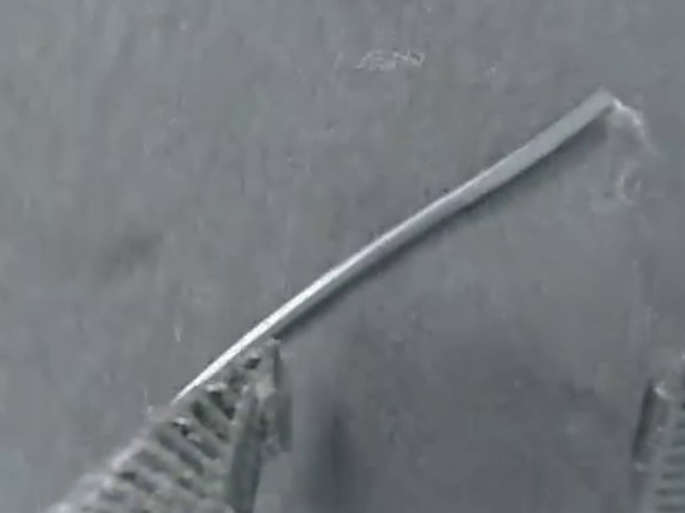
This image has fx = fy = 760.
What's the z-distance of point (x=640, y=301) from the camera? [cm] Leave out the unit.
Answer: 14.9
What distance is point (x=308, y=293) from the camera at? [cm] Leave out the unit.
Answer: 14.5
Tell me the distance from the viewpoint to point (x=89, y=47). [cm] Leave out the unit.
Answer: 14.9
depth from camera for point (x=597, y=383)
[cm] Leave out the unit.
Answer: 14.7
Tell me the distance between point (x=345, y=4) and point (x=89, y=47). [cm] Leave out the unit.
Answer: 5.1
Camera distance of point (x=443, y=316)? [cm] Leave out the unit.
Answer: 14.7
